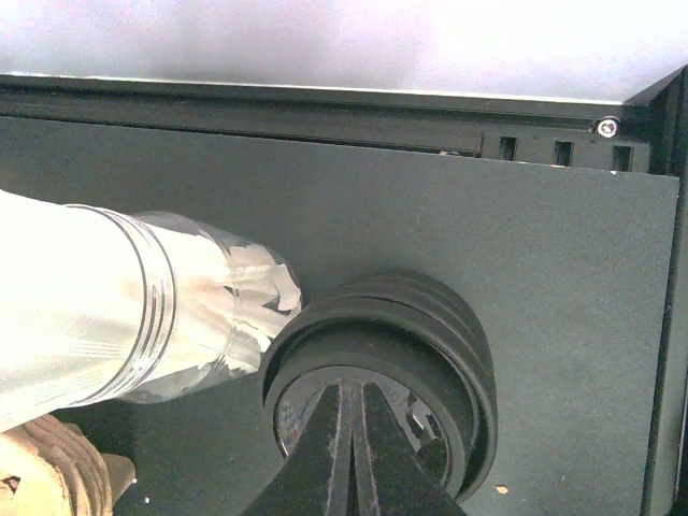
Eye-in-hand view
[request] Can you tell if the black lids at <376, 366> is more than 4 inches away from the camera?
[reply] Yes
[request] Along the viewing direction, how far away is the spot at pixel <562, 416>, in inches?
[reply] 8.0 inches or so.
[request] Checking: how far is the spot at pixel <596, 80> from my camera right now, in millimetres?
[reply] Estimated at 240 millimetres.
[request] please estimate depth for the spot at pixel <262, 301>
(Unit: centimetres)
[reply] It's roughly 21.0 centimetres from the lens.
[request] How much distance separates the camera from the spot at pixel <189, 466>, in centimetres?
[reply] I'd estimate 24.6 centimetres.
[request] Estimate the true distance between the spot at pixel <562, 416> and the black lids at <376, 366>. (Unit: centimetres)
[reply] Estimated: 13.1 centimetres.
